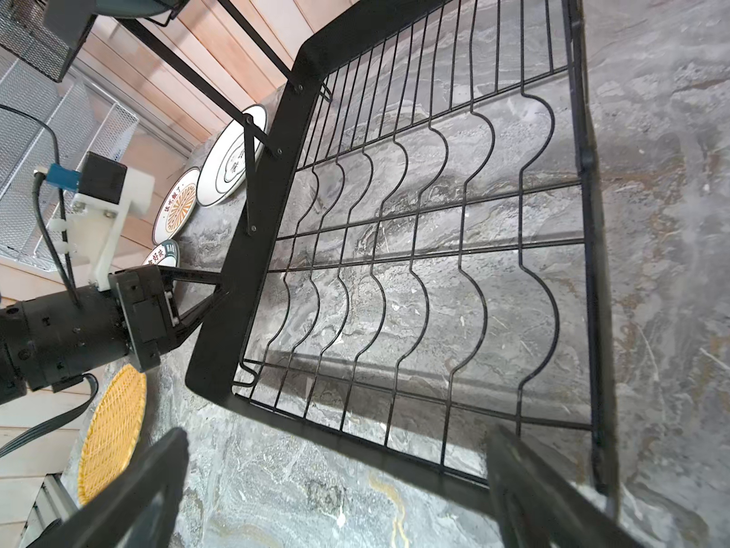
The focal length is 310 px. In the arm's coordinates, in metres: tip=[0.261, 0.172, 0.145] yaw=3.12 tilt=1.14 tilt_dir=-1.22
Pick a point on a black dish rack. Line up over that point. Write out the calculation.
Black dish rack: pixel (422, 151)
Going straight down, the gripper lands at: (466, 452)
Gap right in the picture ≈ 0.013 m (measured parallel to the ground, though from here the point appears left of the landing spot)
Gap up in the picture ≈ 0.230 m
Picture right, in the arm's axes = (cos(yaw), sin(yaw)) = (cos(3.12), sin(3.12)) = (-1.000, 0.022)
Picture up, in the arm's axes = (-sin(yaw), cos(yaw)) = (-0.022, -1.000)
Move = gap right · picture right + gap up · picture up = 0.013 · (-1.000, 0.022) + 0.230 · (-0.022, -1.000) = (-0.018, -0.230) m
Target = tip + move = (0.261, 0.172) + (-0.018, -0.230) = (0.243, -0.058) m
Length of the move = √((-0.018)² + (-0.230)²) = 0.231 m
Lined up to begin with (within 0.02 m)? 0.231 ≥ 0.02, so no
